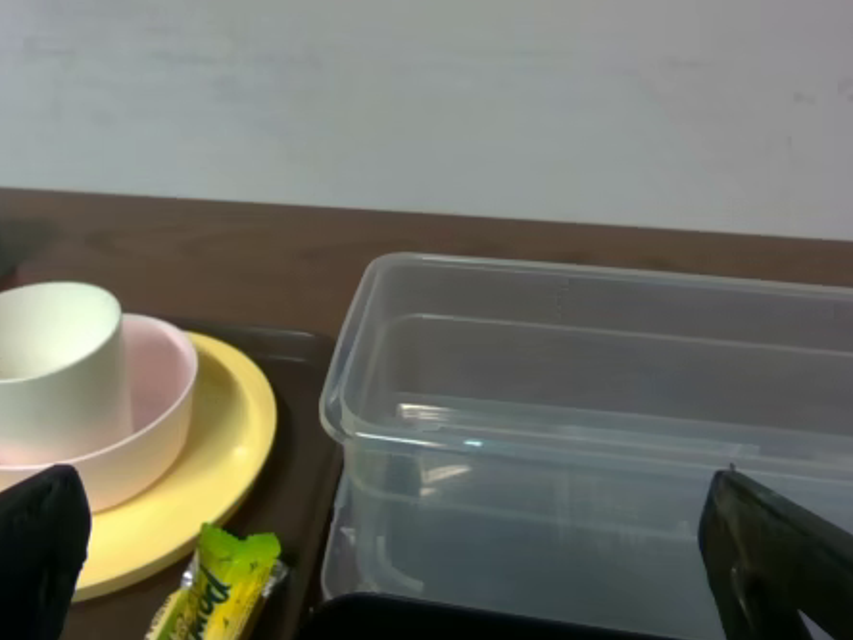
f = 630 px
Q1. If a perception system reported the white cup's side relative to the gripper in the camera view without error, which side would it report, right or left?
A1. left

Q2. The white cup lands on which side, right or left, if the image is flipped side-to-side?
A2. right

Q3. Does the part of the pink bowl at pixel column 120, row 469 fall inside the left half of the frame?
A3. yes

